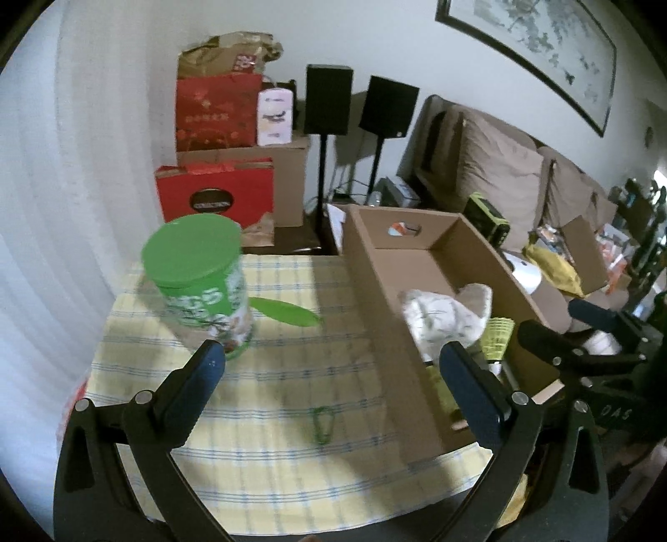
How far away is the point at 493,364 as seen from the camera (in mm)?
286

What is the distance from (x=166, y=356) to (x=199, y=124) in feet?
1.88

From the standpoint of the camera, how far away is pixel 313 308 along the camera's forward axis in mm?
356

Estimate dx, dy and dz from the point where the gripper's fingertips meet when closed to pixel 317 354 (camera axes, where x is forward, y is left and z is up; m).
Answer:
(0.173, 0.017, -0.068)

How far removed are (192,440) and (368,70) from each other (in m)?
1.18

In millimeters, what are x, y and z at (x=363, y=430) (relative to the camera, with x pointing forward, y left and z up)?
(238, -35, -173)

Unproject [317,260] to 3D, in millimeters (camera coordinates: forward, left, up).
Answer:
(432, 23, 15)

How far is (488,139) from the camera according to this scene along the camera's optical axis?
0.79 metres

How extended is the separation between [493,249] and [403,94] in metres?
0.69

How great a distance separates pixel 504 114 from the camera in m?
0.92

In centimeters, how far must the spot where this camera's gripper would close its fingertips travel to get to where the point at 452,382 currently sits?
6.6

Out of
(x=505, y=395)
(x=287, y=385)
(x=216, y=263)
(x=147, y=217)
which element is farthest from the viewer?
(x=147, y=217)

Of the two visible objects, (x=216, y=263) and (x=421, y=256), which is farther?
(x=421, y=256)

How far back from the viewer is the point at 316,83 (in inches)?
23.83

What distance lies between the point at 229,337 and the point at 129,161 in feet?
1.26

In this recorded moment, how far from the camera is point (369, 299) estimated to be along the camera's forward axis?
32.0 cm

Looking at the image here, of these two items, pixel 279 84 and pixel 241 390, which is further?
pixel 279 84

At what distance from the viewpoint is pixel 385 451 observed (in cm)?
22.0

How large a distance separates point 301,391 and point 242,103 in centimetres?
66.2

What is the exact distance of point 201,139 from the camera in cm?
55.9

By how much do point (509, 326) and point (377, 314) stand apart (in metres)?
0.20

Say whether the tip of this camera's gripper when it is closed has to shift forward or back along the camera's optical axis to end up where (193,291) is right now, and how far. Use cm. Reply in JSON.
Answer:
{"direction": "forward", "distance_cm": 6.5}

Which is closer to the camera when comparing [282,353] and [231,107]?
[282,353]

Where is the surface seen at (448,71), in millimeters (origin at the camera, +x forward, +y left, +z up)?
(798, -518, 876)

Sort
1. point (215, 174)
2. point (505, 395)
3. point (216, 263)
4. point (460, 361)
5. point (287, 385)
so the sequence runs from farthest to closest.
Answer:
1. point (215, 174)
2. point (287, 385)
3. point (216, 263)
4. point (460, 361)
5. point (505, 395)

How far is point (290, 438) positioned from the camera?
222 mm

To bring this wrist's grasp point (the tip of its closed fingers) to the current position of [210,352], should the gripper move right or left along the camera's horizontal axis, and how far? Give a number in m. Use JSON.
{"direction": "left", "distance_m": 0.045}
